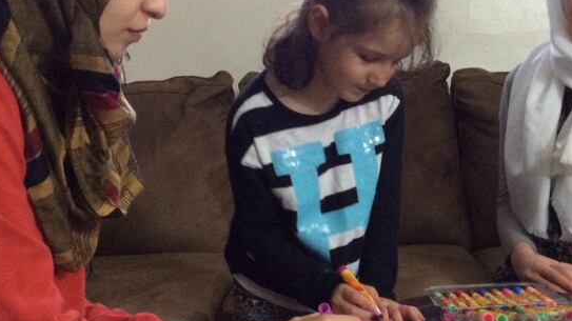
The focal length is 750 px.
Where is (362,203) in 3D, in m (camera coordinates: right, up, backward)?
(0.14, -0.08, -1.38)

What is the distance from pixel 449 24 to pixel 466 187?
21.5 inches

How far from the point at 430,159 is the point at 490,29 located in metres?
0.54

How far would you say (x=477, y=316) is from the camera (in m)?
1.11

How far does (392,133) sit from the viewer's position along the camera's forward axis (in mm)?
1431

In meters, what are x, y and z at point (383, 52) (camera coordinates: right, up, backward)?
(0.16, 0.18, -1.23)

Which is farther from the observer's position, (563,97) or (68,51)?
(563,97)

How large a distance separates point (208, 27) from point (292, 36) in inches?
43.1

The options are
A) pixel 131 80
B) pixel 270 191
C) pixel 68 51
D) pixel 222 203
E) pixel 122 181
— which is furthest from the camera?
pixel 131 80

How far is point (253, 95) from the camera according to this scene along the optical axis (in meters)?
1.35

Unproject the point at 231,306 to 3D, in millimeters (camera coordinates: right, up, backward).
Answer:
(-123, -330, -1720)

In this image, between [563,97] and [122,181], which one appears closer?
[122,181]

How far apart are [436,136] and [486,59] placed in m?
0.42

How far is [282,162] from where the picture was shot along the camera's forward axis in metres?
1.32

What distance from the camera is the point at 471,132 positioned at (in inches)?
83.8

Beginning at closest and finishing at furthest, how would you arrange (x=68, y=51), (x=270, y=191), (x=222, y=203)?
(x=68, y=51) < (x=270, y=191) < (x=222, y=203)

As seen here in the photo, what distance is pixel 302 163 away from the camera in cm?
133

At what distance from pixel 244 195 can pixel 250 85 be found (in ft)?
0.66

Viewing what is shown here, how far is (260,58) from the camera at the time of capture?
240 cm

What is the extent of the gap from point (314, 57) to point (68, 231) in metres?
0.65

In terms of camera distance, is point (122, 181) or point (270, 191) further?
point (270, 191)

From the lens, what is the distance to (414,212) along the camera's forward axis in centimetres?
206

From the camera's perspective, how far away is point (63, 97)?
0.82m
